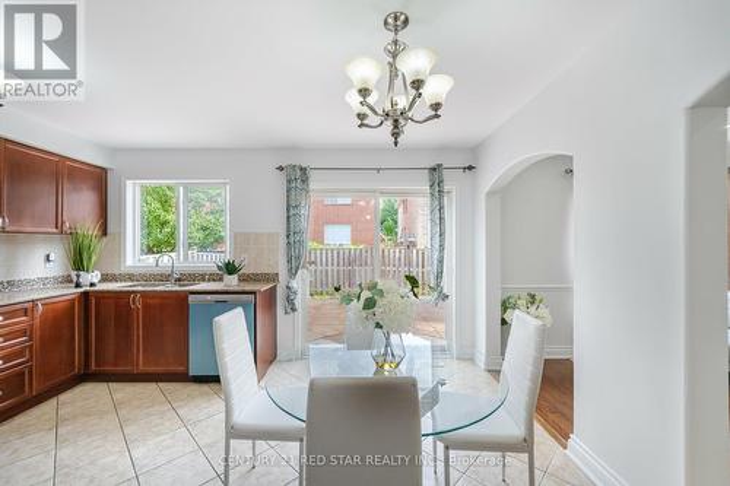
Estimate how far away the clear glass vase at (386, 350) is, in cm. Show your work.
Endpoints: (386, 330), (386, 372)
Actual size ≈ 22.4 cm
Apparent size = 372 - 330 = 42 px
Focal length ≈ 360 px
Depth = focal length * actual size / apparent size = 360 * 22.4 / 42 = 192.0 cm
